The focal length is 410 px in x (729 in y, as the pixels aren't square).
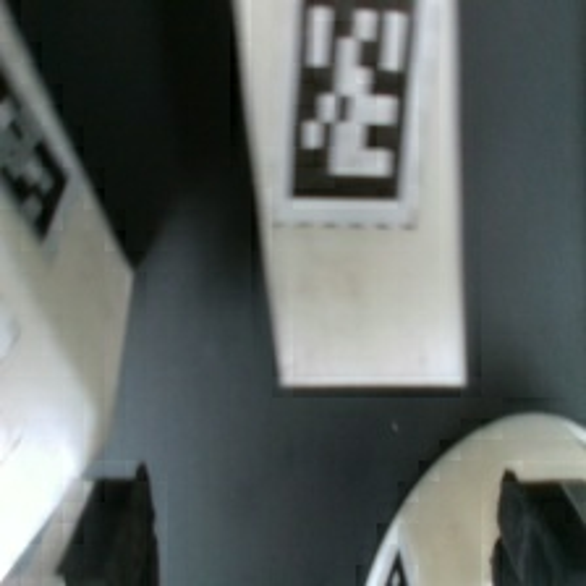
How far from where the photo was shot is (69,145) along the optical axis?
0.099 m

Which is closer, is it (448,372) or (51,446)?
(51,446)

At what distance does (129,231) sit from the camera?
105 mm

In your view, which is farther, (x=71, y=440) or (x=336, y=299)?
(x=336, y=299)

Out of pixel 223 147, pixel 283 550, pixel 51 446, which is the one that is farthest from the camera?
pixel 283 550

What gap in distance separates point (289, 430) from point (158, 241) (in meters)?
0.046

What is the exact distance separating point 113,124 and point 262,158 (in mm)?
36

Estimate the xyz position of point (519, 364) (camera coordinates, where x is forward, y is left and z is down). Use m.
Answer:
(0.119, -0.064, 0.012)

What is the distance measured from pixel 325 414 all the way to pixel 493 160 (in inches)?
2.30

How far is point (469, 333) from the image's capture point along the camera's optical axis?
0.116 metres

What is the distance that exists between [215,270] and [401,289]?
0.050 meters

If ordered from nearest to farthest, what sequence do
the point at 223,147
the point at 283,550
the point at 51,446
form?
the point at 51,446 < the point at 223,147 < the point at 283,550

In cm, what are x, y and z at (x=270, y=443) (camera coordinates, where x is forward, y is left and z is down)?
(11.8, 0.8, 2.5)

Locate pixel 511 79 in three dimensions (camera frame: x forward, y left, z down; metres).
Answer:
(0.104, -0.054, -0.029)

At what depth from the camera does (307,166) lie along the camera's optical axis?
10.6 centimetres

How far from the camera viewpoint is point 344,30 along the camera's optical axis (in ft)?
0.330

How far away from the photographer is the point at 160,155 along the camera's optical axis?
10.2 centimetres

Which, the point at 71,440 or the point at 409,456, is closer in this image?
the point at 71,440

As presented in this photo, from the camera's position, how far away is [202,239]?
106 mm

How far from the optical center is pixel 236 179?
0.105 meters

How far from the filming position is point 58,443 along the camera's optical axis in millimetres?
79

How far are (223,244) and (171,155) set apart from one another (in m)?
0.018
